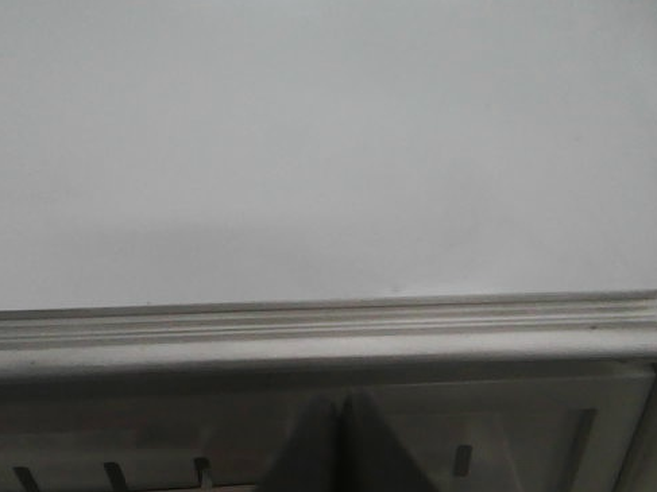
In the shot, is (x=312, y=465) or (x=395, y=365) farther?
(x=395, y=365)

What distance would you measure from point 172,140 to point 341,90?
5.5cm

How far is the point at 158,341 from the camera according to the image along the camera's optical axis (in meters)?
0.20

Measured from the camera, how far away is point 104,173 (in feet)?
0.67

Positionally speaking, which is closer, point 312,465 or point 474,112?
point 312,465

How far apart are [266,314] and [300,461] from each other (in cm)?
12.1

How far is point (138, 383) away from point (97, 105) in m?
0.09

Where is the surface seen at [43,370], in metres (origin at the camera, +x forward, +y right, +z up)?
(0.200, -0.085, -0.037)

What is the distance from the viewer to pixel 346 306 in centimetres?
20.5

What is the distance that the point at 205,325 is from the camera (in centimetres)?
20.3

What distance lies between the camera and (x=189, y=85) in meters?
0.21

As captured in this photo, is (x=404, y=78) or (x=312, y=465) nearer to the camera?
(x=312, y=465)

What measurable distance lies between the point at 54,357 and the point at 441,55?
0.15m

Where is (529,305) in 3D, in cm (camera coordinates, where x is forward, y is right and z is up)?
(20.6, 6.2, -1.8)

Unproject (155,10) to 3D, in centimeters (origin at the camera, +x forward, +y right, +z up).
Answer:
(20.9, -5.3, 7.3)

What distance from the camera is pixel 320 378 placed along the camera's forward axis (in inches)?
8.36

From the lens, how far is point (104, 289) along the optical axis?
201 mm

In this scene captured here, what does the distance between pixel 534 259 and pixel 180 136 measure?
0.12 metres

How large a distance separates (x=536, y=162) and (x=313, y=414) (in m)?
0.13

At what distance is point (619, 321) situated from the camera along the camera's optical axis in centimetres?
20.2

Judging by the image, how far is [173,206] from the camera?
0.671 feet
